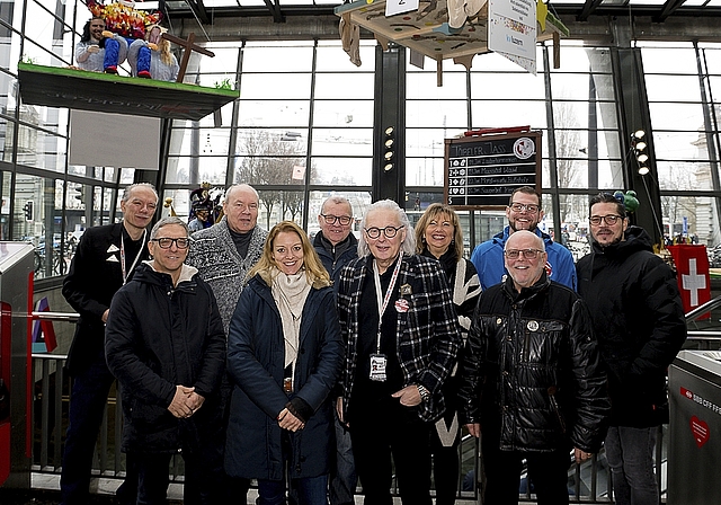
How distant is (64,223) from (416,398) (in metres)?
7.77

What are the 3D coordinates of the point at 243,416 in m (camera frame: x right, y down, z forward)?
(-0.46, 0.65, 2.33)

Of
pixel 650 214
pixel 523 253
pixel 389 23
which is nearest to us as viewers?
pixel 523 253

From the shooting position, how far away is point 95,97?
289 cm

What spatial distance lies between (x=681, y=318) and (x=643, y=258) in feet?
0.95

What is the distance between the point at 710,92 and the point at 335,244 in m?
9.18

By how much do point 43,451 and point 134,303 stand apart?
1.65 metres

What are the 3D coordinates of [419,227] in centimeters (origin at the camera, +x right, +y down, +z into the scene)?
(30, -13, 298)

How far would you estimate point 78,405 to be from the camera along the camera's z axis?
2.82 m

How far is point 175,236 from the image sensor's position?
7.98ft

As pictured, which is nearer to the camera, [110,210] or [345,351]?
[345,351]

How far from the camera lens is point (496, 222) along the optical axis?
9.39 metres

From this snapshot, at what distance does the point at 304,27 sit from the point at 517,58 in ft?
26.7

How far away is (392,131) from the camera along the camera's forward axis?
937cm

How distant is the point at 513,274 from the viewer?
2.31 m

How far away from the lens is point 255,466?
2.28 metres

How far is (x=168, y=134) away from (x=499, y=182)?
631cm

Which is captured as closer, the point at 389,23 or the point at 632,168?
the point at 389,23

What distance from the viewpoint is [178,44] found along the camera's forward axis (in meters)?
3.20

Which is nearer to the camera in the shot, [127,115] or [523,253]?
[523,253]

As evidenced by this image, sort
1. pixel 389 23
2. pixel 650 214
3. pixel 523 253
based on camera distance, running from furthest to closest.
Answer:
1. pixel 650 214
2. pixel 389 23
3. pixel 523 253

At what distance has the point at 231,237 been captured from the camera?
279 centimetres

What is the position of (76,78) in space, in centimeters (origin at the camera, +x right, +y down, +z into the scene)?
(-131, -80, 269)
